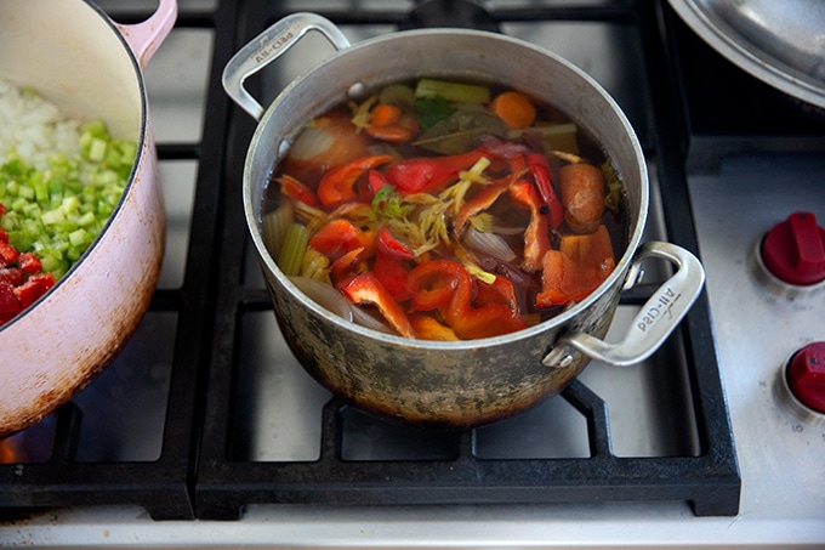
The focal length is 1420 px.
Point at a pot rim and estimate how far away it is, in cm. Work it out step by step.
Pixel: (479, 341)
Edge pixels: (243, 192), (647, 214)
Apparent size = √((647 − 243)² + (214 − 192)²) = 405 px
Actual size ≈ 23.1 cm
Depth = focal length × actual size ÷ apparent size = 1420 × 23.1 ÷ 405 = 81.0 cm
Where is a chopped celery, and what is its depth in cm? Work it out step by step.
Pixel: (453, 91)
Edge pixels: (415, 86), (489, 95)
Apparent size = √((489 − 415)² + (95 − 86)²) = 75 px
Actual size ≈ 5.1 cm
Depth = focal length × actual size ÷ apparent size = 1420 × 5.1 ÷ 75 = 96.6 cm
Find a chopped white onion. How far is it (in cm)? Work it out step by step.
Pixel: (325, 296)
Edge pixels: (290, 277), (352, 313)
Apparent size = √((352 − 290)² + (313 − 277)²) = 72 px
Actual size ≈ 4.4 cm
Depth = focal length × actual size ÷ apparent size = 1420 × 4.4 ÷ 72 = 86.8 cm
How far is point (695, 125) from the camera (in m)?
1.01
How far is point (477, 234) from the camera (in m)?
0.91
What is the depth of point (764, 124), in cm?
101.0
